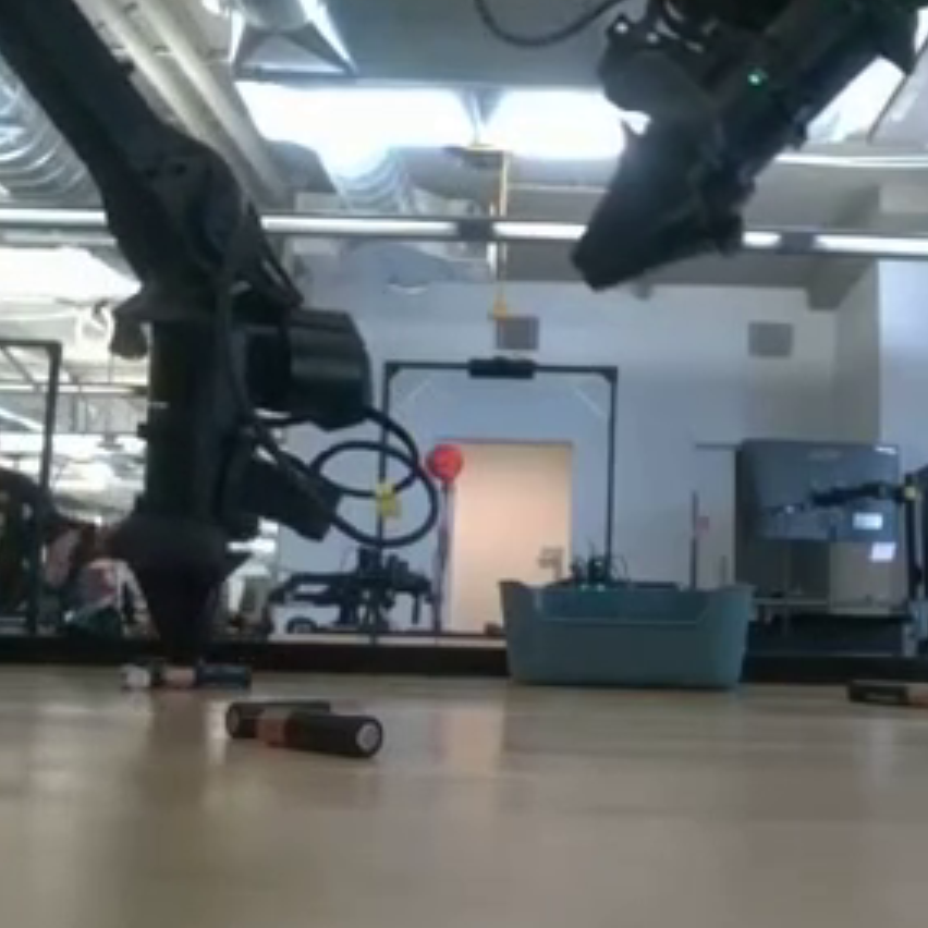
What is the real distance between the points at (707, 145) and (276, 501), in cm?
31.0
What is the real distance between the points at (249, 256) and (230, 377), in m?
0.070
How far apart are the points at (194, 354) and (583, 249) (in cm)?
22.5
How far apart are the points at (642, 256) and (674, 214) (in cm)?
6.0
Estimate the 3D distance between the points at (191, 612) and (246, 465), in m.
0.093
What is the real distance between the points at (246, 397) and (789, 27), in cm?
36.4
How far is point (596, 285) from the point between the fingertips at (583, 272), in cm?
1.8
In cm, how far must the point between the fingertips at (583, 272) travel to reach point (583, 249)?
2.4
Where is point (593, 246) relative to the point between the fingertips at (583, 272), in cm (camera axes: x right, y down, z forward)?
0.6, -0.8, -2.6
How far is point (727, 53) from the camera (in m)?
0.574
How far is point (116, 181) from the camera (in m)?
0.587
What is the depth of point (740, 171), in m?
0.572
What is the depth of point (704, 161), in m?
0.521
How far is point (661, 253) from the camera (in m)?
0.618
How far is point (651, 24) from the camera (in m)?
0.564
